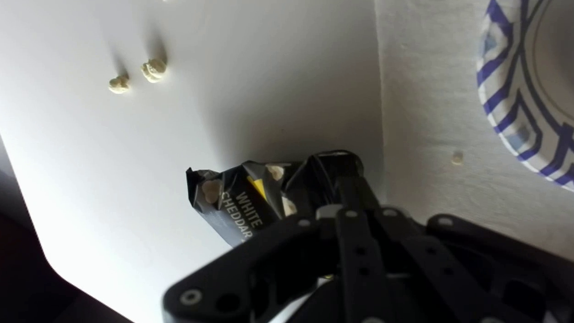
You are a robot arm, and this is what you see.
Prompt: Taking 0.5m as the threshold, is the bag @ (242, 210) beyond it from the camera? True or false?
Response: False.

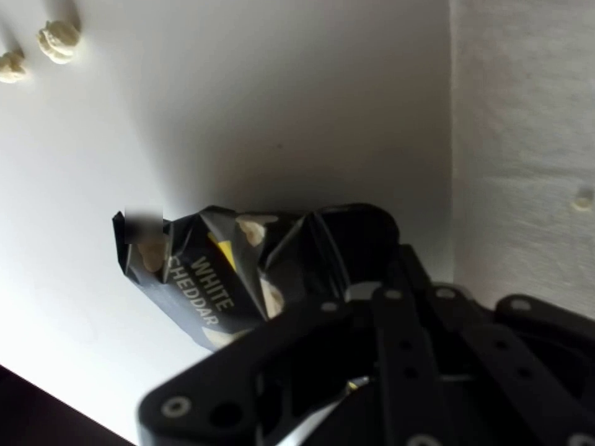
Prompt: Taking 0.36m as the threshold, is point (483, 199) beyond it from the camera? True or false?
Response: False.

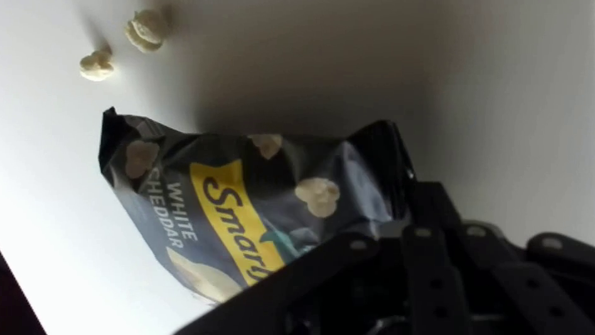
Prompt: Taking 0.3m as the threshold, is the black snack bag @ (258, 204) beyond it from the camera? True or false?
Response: False.

